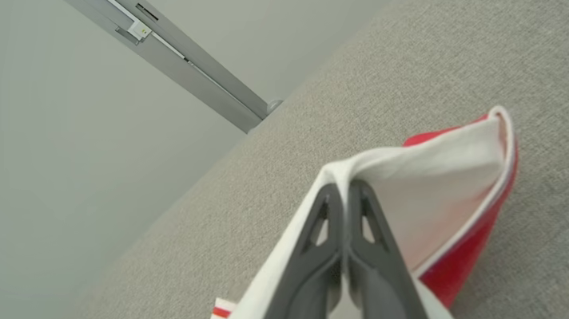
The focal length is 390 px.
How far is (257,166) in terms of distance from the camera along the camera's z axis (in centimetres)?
32.2

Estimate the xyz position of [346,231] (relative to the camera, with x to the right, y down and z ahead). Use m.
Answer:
(0.014, 0.016, 0.084)

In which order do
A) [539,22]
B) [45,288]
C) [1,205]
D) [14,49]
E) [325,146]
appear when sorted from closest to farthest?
1. [539,22]
2. [325,146]
3. [14,49]
4. [1,205]
5. [45,288]

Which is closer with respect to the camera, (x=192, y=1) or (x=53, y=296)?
(x=192, y=1)

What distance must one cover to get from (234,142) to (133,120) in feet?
0.551

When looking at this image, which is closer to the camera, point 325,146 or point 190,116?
point 325,146

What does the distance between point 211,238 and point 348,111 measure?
0.459 ft

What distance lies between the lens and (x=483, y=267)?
0.140 m

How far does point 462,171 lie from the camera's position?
10.4 centimetres

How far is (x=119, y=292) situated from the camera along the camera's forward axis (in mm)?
385

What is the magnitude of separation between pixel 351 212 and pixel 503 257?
0.277ft

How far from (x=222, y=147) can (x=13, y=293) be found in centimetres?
52.4

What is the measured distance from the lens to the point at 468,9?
0.234 metres

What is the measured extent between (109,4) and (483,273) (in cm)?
61.7

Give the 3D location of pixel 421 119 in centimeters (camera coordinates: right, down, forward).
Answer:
(7.5, -2.2, 20.8)

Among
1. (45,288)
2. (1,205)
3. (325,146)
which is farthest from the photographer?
(45,288)

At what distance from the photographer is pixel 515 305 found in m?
0.126

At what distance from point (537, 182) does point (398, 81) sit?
0.120m

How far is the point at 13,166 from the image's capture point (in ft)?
2.287

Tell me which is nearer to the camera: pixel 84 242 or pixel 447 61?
pixel 447 61

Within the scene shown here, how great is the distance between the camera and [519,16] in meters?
0.198

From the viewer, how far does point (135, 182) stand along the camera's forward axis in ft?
2.445

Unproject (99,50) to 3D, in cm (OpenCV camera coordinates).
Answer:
(-27.3, -16.3, 62.1)
